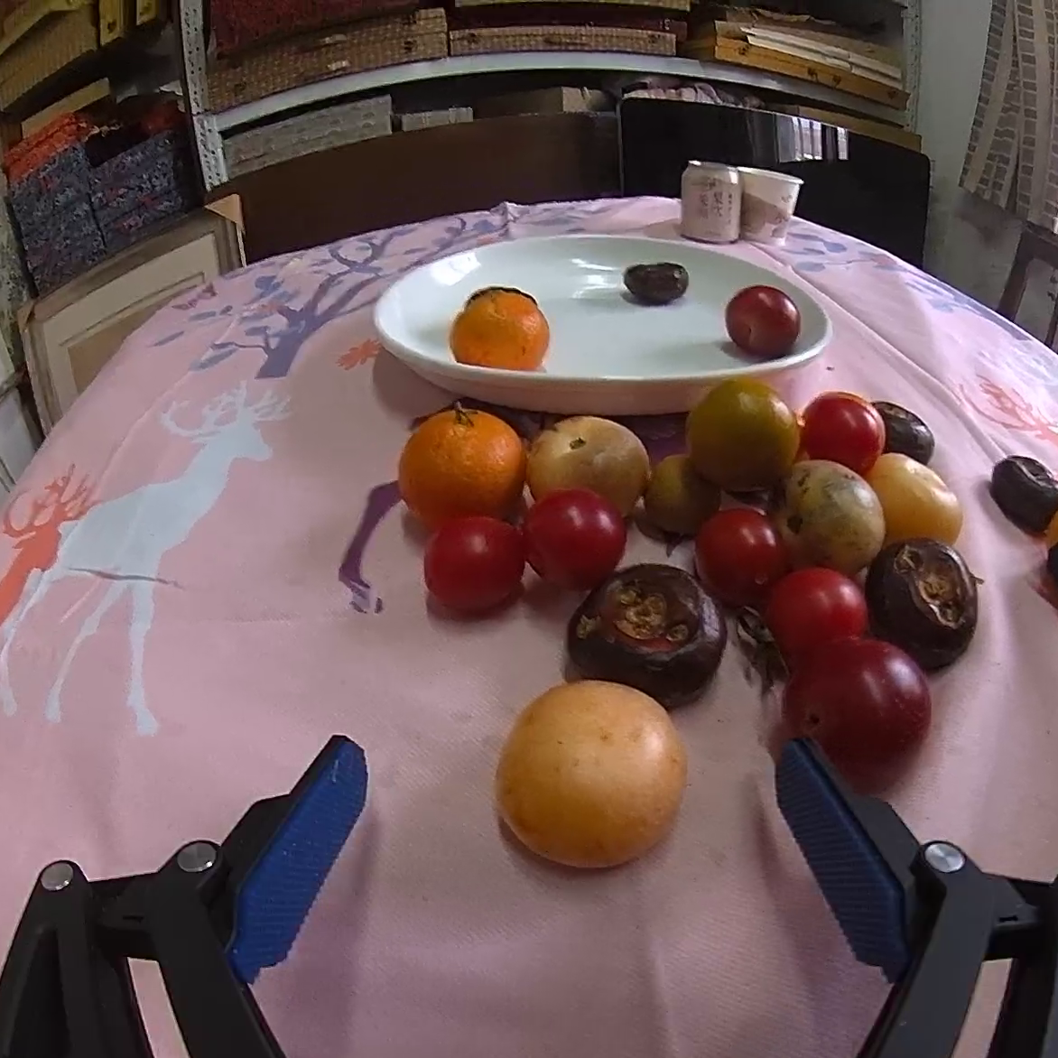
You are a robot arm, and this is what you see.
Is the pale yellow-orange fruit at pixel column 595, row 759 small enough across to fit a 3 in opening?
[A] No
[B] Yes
B
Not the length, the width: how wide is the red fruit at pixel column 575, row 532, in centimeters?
2.8 cm
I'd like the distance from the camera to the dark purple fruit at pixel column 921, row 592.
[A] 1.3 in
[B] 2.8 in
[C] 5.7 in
C
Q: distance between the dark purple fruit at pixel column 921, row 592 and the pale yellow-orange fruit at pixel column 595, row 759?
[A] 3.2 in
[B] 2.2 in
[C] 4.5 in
C
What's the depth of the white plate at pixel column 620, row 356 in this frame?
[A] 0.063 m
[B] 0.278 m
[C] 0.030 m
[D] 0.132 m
B
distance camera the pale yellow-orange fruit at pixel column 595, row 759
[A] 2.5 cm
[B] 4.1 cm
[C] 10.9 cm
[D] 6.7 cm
C
